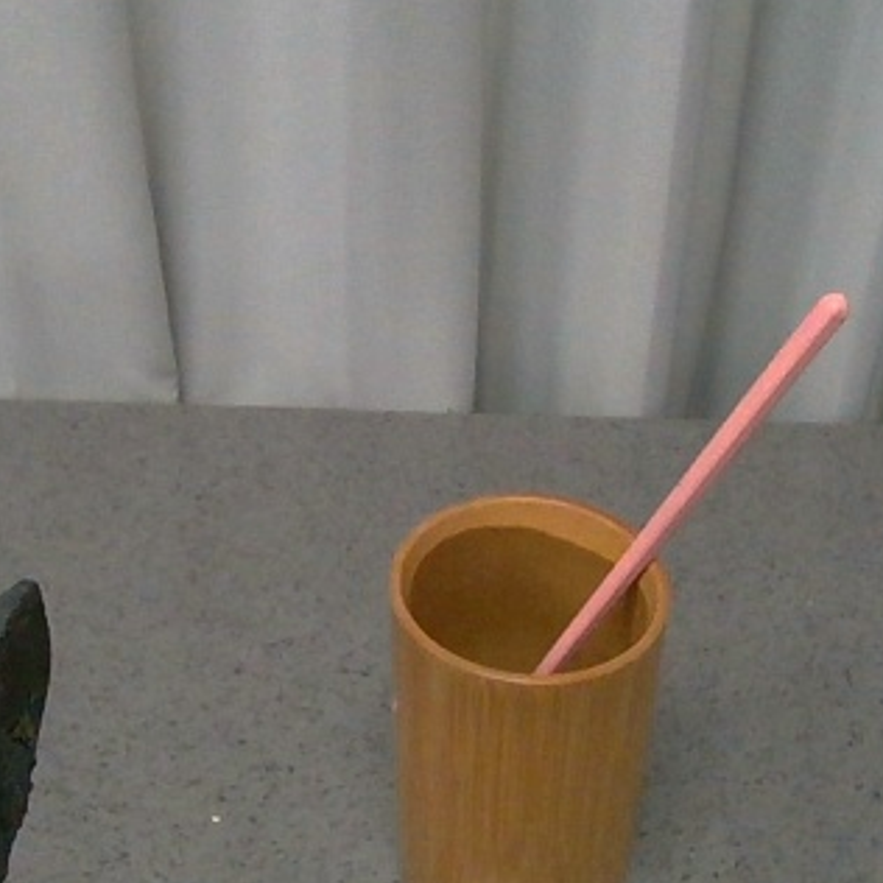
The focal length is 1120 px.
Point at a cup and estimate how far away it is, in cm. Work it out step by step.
Location: (518, 761)
Edge pixels: (398, 725), (649, 725)
Size in pixels = 649 − 398 = 251 px
Real size ≈ 7.4 cm
Depth = focal length × real size / size in pixels = 1120 × 7.4 / 251 = 33.0 cm
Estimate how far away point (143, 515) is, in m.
0.560
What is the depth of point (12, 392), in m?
0.654
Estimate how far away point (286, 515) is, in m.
0.560
